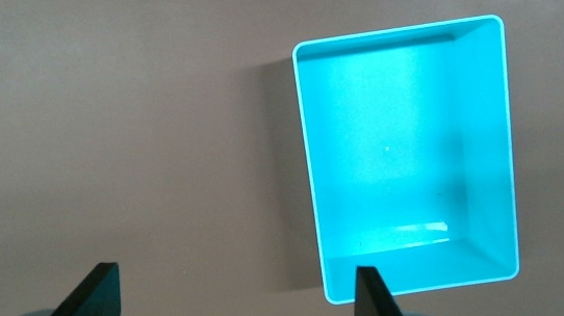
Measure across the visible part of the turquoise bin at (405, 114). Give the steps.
True size ≈ 26.0 cm
Edges: (309, 173), (511, 146)
Size in the image = sqrt((511 - 309)^2 + (173 - 146)^2) = 204 px
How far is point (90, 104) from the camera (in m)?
0.568
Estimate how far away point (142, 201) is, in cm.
58.5
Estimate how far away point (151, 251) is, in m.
0.594
